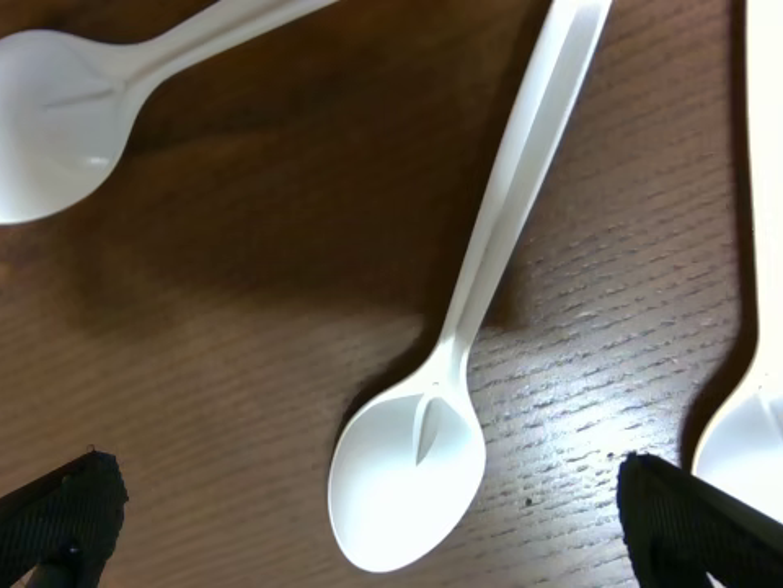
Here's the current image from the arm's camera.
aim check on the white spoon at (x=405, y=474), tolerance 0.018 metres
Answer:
no
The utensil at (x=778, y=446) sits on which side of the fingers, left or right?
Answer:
right
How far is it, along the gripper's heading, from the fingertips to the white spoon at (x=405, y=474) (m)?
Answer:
0.030 metres
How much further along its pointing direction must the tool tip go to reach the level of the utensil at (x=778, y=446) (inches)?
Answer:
1.0 inches
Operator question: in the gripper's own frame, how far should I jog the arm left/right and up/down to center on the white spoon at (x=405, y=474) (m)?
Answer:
right 0.011 metres / down 0.028 metres
